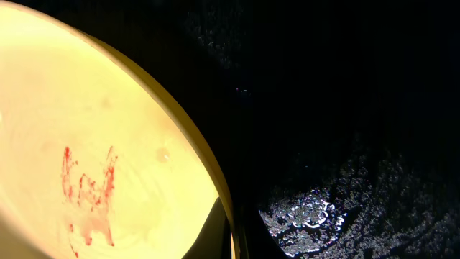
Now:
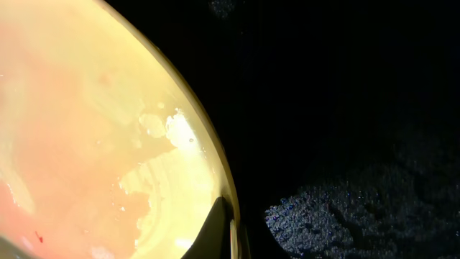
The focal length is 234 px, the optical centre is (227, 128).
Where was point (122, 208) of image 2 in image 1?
out of view
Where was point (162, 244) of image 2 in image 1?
out of view
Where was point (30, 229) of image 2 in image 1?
out of view
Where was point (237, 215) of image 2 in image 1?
on the gripper
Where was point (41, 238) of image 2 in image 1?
out of view
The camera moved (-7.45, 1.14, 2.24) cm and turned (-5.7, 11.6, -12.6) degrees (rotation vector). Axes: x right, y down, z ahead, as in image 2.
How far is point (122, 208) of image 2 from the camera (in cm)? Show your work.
Same point in image 1: out of view, so can't triangulate
Depth by eye ≈ 11.1 cm
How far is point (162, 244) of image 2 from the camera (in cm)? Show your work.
Same point in image 1: out of view, so can't triangulate
Depth by eye ≈ 11.4 cm
